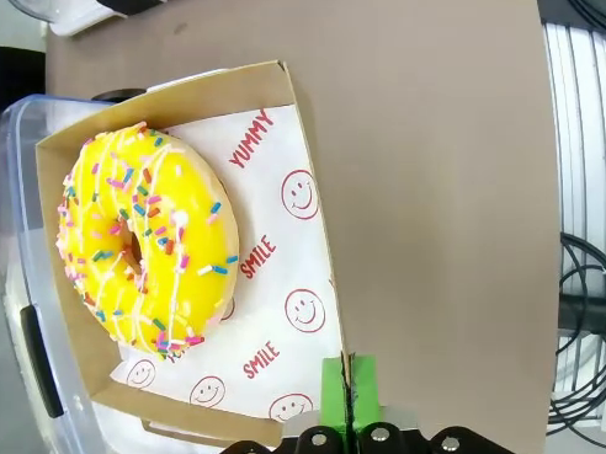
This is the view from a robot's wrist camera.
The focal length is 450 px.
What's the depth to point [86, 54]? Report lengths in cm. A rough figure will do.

Around 49 cm.

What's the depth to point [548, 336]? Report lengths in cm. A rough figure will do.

Around 35 cm.

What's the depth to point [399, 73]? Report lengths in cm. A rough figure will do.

Around 37 cm.

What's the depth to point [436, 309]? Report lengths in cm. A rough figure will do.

Around 38 cm.

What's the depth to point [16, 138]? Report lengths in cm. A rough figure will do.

Around 30 cm.

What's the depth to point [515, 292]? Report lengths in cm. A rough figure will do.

Around 36 cm.

